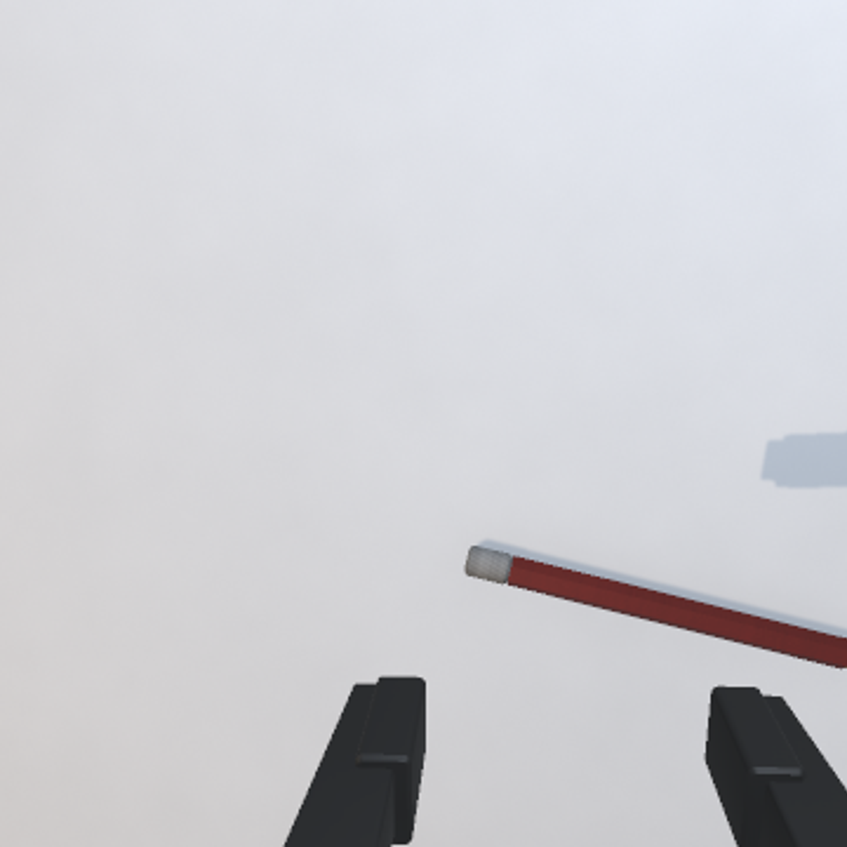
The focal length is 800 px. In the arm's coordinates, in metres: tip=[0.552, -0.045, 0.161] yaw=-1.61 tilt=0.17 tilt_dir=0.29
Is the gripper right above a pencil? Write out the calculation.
Pencil: pixel (676, 610)
Spot straight below the gripper: (556, 541)
Offset right in the image ≈ 0.032 m
Offset up in the image ≈ -0.015 m
Image right, in the arm's axes = (cos(yaw), sin(yaw)) = (cos(-1.61), sin(-1.61)) = (-0.039, -0.999)
Image up, in the arm's axes = (-sin(yaw), cos(yaw)) = (0.999, -0.039)
Move = offset right · image right + offset up · image up = 0.032 · (-0.039, -0.999) + (-0.015) · (0.999, -0.039) = (-0.016, -0.031) m
Goal = tip + move = (0.552, -0.045) + (-0.016, -0.031) = (0.536, -0.076) m
Distance to move = √((-0.016)² + (-0.031)²) = 0.035 m
Lined up (within 0.02 m)? 0.035 ≥ 0.02, so no
